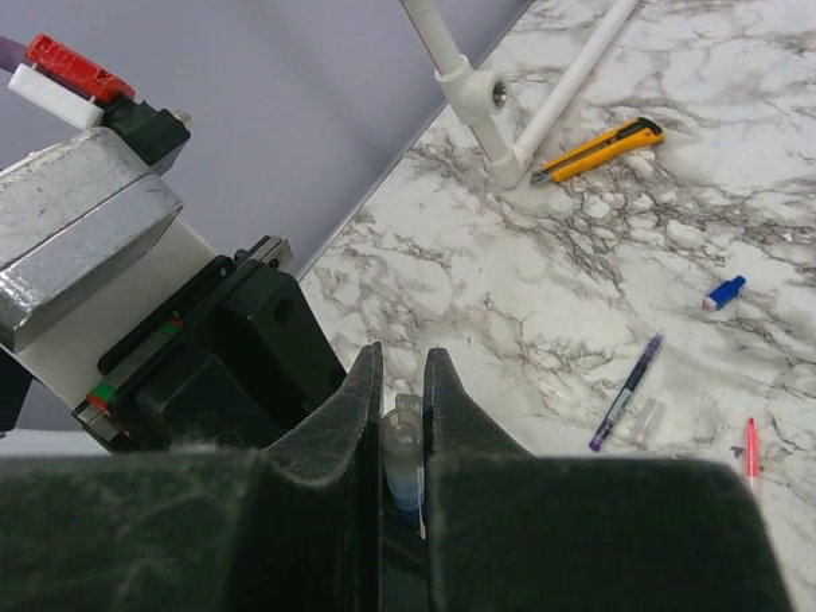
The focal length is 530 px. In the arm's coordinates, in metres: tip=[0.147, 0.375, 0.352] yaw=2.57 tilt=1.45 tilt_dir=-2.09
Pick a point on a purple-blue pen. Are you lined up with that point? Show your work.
Purple-blue pen: pixel (628, 392)
Spot straight below the gripper: (612, 531)
Offset right in the picture ≈ 0.034 m
Offset up in the picture ≈ 0.105 m
Picture right, in the arm's axes = (cos(yaw), sin(yaw)) = (cos(2.57), sin(2.57)) = (-0.841, 0.541)
Picture up, in the arm's axes = (-sin(yaw), cos(yaw)) = (-0.541, -0.841)
Move = offset right · picture right + offset up · picture up = 0.034 · (-0.841, 0.541) + 0.105 · (-0.541, -0.841) = (-0.085, -0.070) m
Goal = tip + move = (0.147, 0.375) + (-0.085, -0.070) = (0.062, 0.305) m
Length of the move = √((-0.085)² + (-0.070)²) = 0.110 m
Lined up (within 0.02 m)? 0.110 ≥ 0.02, so no
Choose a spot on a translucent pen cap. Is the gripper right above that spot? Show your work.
Translucent pen cap: pixel (401, 440)
Spot straight below the gripper: (612, 531)
Offset right in the picture ≈ 0.002 m
Offset up in the picture ≈ -0.026 m, after correcting for the viewing angle (in raw pixels, the point is above the landing spot)
Picture right, in the arm's axes = (cos(yaw), sin(yaw)) = (cos(2.57), sin(2.57)) = (-0.841, 0.541)
Picture up, in the arm's axes = (-sin(yaw), cos(yaw)) = (-0.541, -0.841)
Move = offset right · picture right + offset up · picture up = 0.002 · (-0.841, 0.541) + (-0.026) · (-0.541, -0.841) = (0.012, 0.023) m
Goal = tip + move = (0.147, 0.375) + (0.012, 0.023) = (0.159, 0.398) m
Length of the move = √(0.012² + 0.023²) = 0.026 m
Lined up (within 0.02 m)? 0.026 ≥ 0.02, so no
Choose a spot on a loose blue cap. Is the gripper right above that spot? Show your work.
Loose blue cap: pixel (726, 293)
Spot straight below the gripper: (612, 531)
Offset right in the picture ≈ 0.130 m
Offset up in the picture ≈ 0.175 m
Picture right, in the arm's axes = (cos(yaw), sin(yaw)) = (cos(2.57), sin(2.57)) = (-0.841, 0.541)
Picture up, in the arm's axes = (-sin(yaw), cos(yaw)) = (-0.541, -0.841)
Move = offset right · picture right + offset up · picture up = 0.130 · (-0.841, 0.541) + 0.175 · (-0.541, -0.841) = (-0.204, -0.077) m
Goal = tip + move = (0.147, 0.375) + (-0.204, -0.077) = (-0.057, 0.298) m
Length of the move = √((-0.204)² + (-0.077)²) = 0.218 m
Lined up (within 0.02 m)? 0.218 ≥ 0.02, so no
